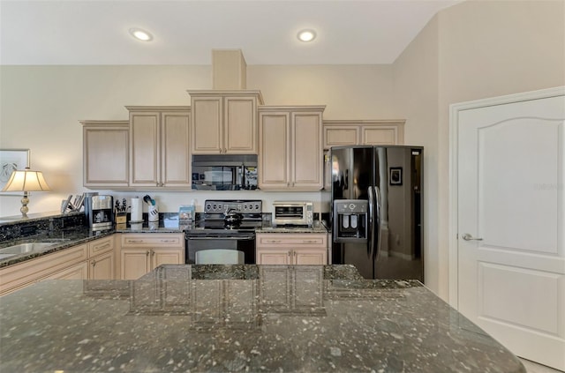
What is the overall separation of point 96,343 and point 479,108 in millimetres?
2869

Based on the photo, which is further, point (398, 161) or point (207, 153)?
point (207, 153)

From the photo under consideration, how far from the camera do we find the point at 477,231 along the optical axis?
214cm

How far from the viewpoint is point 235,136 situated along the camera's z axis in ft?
9.36

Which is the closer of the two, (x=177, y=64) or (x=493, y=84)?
(x=493, y=84)

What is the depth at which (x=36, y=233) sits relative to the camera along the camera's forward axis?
2.38 m

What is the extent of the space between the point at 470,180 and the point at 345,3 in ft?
6.53

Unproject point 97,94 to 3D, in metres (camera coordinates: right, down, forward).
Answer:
(-2.57, -1.27, 3.35)

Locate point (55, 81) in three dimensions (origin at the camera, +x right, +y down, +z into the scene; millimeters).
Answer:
(-3136, -1449, 3330)

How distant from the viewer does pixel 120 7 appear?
7.67 ft

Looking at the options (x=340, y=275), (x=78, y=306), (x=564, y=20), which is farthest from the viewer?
(x=564, y=20)

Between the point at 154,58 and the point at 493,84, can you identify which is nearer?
the point at 493,84

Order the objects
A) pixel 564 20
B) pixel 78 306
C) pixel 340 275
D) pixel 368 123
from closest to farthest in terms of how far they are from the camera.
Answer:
1. pixel 78 306
2. pixel 340 275
3. pixel 564 20
4. pixel 368 123

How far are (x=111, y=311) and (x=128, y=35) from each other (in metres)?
3.12

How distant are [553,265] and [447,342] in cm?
208

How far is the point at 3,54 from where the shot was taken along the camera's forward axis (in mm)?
3088

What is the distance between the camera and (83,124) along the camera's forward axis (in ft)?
9.75

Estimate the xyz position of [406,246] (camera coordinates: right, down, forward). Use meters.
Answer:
(1.22, 0.59, 2.38)

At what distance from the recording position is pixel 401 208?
238cm

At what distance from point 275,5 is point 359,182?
1875 millimetres

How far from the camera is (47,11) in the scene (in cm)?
240

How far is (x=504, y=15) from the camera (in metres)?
2.08

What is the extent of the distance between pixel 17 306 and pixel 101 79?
3556mm
